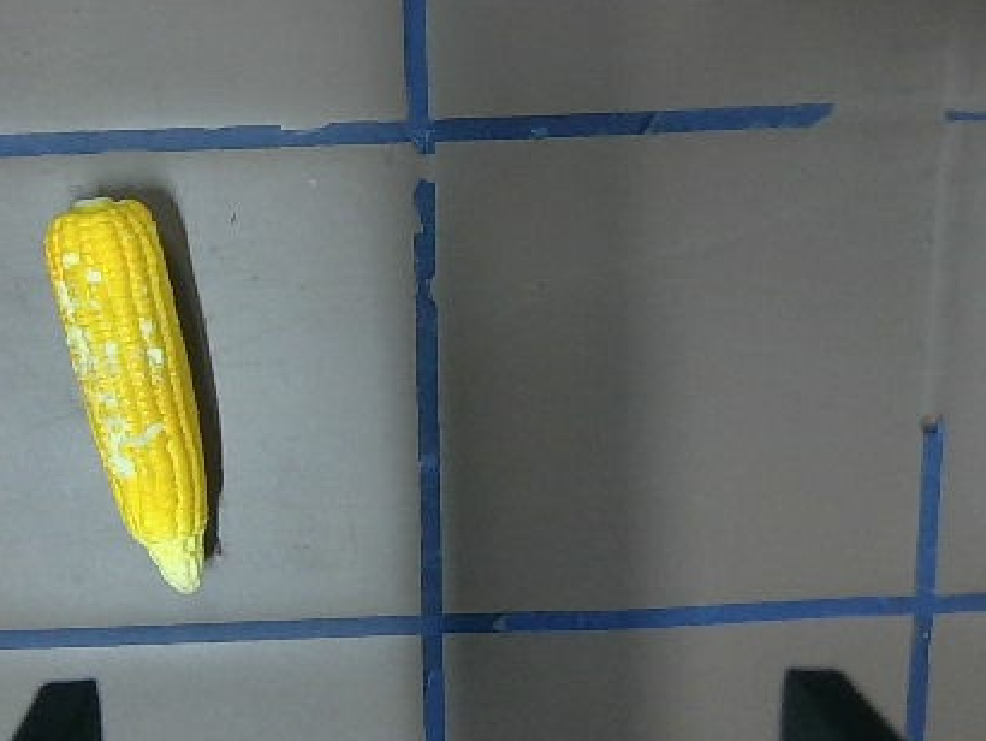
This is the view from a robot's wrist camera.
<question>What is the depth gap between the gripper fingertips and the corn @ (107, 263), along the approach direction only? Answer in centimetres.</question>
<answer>About 30.6 centimetres.</answer>
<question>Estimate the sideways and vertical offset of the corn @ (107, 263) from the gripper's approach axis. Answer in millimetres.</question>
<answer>Left 113 millimetres, up 39 millimetres.</answer>
